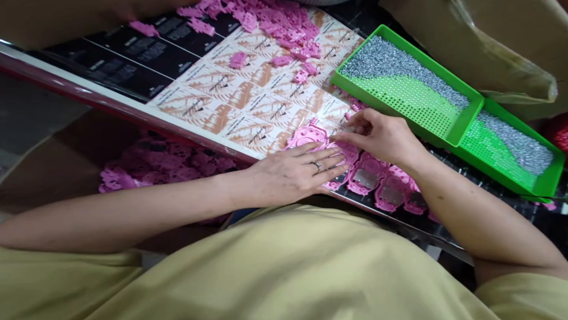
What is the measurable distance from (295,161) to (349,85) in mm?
175

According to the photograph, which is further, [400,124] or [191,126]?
[191,126]

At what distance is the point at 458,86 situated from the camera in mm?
273

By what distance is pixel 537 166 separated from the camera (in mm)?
298

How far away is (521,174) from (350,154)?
374 millimetres

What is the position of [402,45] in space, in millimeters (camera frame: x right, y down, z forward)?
(189, -244, 262)

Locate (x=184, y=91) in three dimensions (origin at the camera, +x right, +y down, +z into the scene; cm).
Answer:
(-12.1, -11.5, 26.2)

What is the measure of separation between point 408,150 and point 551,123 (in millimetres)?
459

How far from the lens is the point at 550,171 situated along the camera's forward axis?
294 mm

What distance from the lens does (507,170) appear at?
0.970ft

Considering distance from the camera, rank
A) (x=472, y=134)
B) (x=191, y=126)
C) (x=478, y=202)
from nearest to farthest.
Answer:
(x=478, y=202) < (x=191, y=126) < (x=472, y=134)

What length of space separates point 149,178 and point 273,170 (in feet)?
1.889

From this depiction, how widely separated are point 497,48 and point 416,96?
0.430 ft

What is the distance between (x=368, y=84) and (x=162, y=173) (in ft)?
2.155

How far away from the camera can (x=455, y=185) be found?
0.589 feet

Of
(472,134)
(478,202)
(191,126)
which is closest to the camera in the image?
(478,202)

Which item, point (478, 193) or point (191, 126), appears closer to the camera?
point (478, 193)

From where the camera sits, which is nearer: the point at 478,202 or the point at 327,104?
the point at 478,202

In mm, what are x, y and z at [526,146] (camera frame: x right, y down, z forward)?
(480, -33, 293)

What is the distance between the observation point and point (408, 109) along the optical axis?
27.7 cm

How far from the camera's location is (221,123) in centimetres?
26.3

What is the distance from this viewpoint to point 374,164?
0.907 feet

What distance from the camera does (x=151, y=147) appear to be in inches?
26.22
